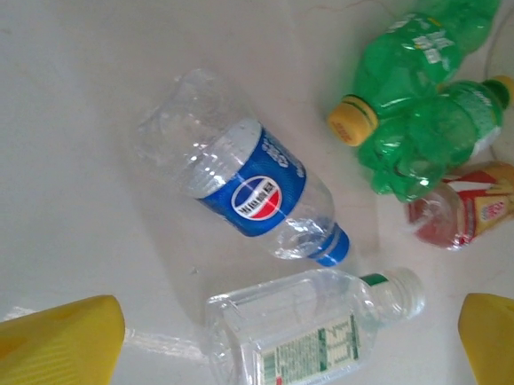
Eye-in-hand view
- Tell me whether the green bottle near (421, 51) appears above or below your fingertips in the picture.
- Above.
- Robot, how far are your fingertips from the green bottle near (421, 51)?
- 20.3 cm.
